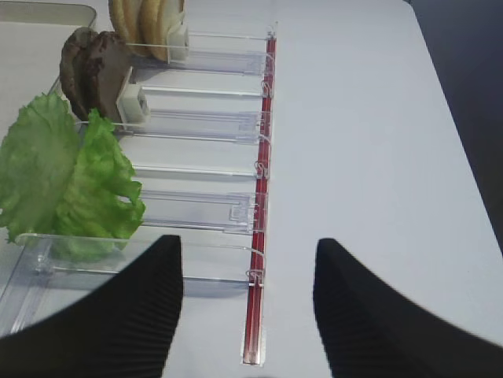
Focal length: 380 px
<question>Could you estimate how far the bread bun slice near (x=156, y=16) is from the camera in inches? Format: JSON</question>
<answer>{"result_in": 15.4}</answer>
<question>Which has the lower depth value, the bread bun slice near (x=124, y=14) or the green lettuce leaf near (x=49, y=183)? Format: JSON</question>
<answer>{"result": "green lettuce leaf"}</answer>
